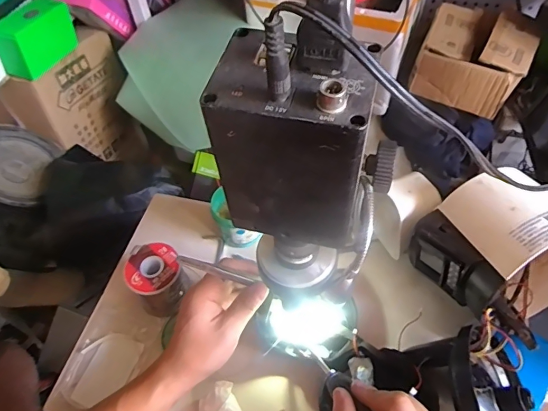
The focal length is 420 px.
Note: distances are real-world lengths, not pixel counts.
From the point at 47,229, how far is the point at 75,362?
1.392ft

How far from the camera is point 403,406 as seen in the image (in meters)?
0.304

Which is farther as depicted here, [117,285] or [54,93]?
[54,93]

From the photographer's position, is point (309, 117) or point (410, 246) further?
point (410, 246)

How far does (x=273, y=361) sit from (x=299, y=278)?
0.223 m

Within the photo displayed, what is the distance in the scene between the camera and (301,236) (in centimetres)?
22.8

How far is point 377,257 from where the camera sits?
54.0cm

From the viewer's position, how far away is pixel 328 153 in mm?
166

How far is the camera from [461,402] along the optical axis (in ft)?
1.117

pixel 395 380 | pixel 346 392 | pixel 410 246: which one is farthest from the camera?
pixel 410 246

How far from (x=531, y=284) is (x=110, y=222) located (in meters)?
0.708

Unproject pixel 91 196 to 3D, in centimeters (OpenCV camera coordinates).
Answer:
(-36.0, -1.8, 82.7)

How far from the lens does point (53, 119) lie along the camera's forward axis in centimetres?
93.3

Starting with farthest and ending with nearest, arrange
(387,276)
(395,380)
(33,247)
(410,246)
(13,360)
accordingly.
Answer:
1. (33,247)
2. (13,360)
3. (387,276)
4. (410,246)
5. (395,380)

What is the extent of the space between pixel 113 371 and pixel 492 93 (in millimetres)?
831

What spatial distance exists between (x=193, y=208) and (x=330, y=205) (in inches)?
16.79

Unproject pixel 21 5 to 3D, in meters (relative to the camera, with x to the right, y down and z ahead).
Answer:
(-0.504, -0.400, 0.838)

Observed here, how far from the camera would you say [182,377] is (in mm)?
392

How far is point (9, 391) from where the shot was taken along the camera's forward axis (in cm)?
69.9

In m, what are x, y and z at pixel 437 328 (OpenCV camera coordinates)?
(0.182, 0.137, 0.466)

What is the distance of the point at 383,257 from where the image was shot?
0.539 metres

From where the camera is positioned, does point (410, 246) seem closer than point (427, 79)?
Yes

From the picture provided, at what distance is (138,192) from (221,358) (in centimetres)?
50.5
